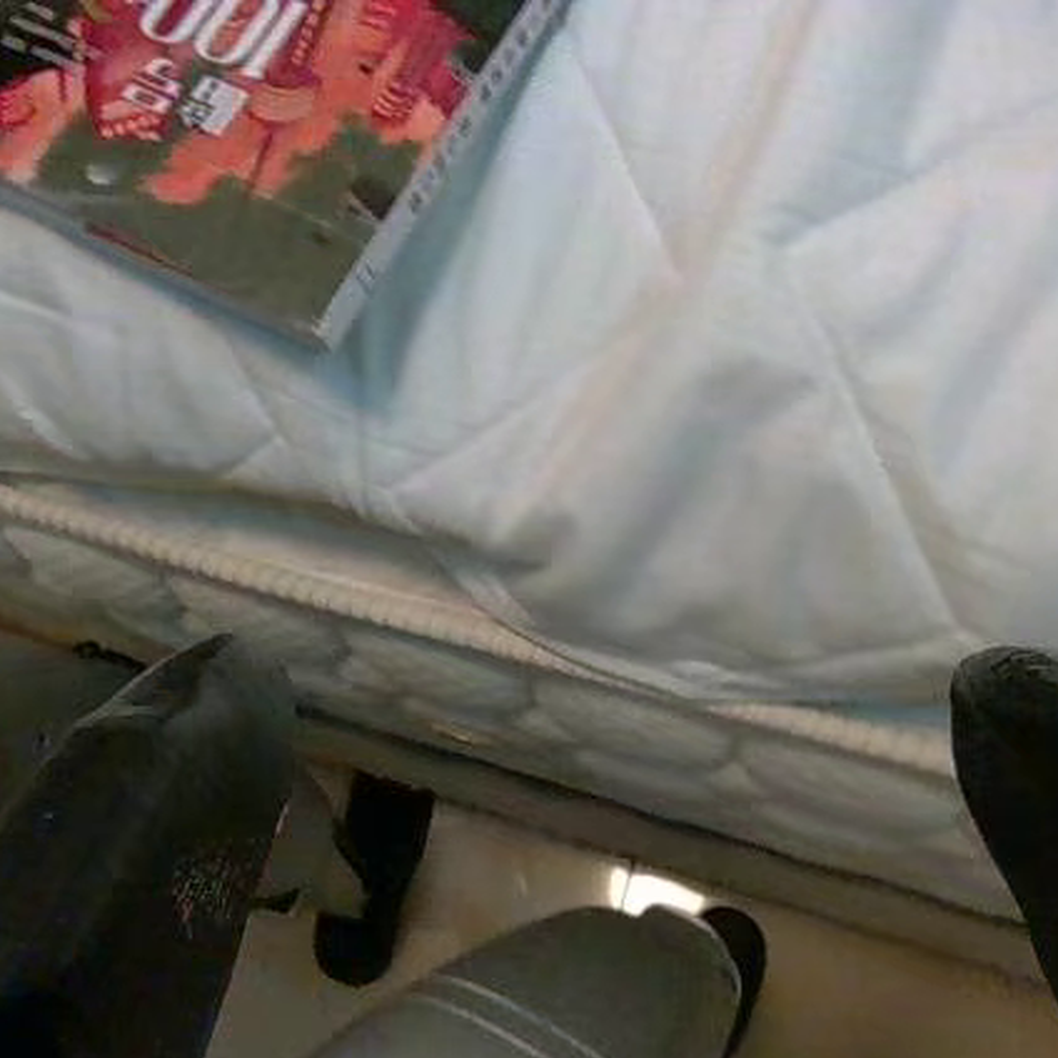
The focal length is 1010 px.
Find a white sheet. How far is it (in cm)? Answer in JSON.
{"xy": [847, 343], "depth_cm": 20.3}
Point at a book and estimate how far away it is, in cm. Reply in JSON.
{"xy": [255, 148], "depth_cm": 23.1}
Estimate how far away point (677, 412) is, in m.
0.216
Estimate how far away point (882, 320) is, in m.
0.201
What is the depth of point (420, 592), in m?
0.287
